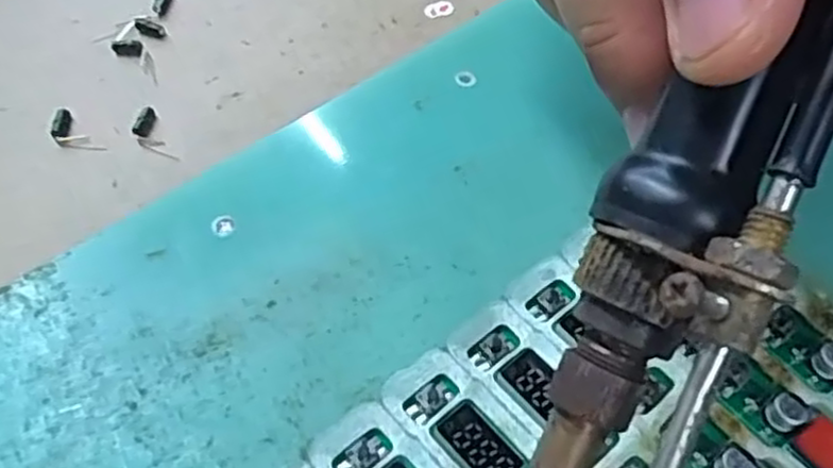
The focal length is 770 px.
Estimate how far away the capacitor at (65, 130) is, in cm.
22.3
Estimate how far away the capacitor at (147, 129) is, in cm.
22.1
